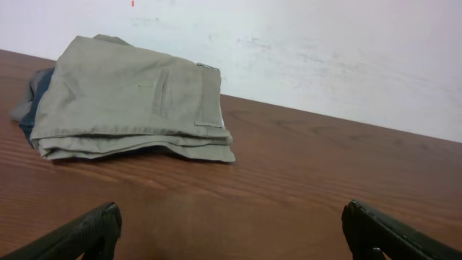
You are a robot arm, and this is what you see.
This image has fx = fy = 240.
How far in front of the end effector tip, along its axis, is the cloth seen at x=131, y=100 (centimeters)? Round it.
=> Roughly 26 cm
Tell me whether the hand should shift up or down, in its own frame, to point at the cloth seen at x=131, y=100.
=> Down
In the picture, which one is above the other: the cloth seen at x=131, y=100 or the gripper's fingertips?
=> The cloth seen at x=131, y=100
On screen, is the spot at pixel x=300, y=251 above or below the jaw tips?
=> Below
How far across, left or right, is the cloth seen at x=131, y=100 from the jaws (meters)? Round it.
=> Left: 0.15 m
